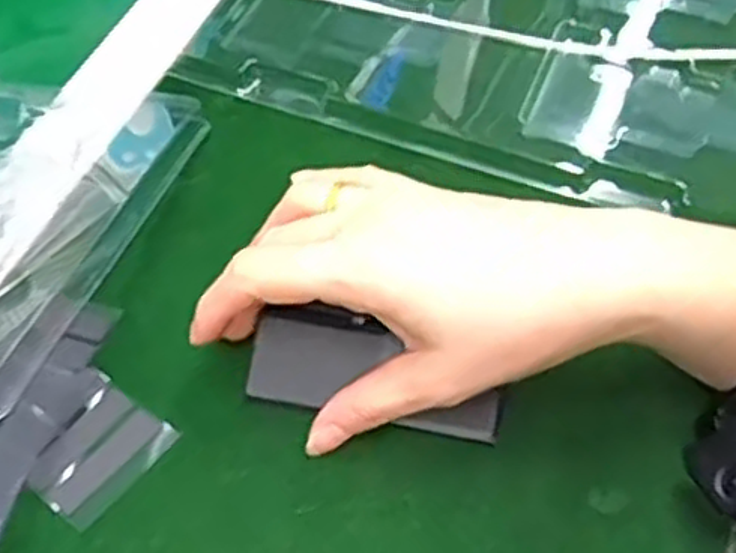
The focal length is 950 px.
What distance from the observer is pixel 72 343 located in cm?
37.5

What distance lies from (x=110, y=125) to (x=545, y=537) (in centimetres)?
29.4

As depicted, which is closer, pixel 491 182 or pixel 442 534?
pixel 442 534

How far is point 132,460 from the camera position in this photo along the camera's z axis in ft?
1.12

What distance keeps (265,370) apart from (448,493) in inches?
3.30

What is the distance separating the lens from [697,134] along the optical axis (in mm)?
465

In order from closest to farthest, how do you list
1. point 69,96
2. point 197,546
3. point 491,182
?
point 197,546 → point 491,182 → point 69,96

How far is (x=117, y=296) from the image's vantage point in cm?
39.4

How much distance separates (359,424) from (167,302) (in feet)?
0.34

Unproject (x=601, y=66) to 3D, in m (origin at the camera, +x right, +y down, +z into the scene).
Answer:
(0.117, -0.105, 0.494)

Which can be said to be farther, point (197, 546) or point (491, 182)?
point (491, 182)

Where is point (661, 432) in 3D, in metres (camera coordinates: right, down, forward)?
(0.110, 0.059, 0.363)

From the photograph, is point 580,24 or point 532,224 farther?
point 580,24

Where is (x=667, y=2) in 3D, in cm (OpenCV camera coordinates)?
(15.9, -14.6, 52.7)

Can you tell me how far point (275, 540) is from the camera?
12.65 inches

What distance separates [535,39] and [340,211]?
0.20 m

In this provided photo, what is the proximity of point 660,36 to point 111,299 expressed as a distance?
316mm

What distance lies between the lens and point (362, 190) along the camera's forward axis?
0.35 meters

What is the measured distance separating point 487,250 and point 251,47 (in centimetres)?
21.0

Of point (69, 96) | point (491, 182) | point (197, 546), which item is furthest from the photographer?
point (69, 96)

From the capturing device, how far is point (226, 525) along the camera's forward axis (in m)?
0.33

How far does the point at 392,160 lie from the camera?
0.44m

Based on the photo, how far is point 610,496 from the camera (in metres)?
0.34
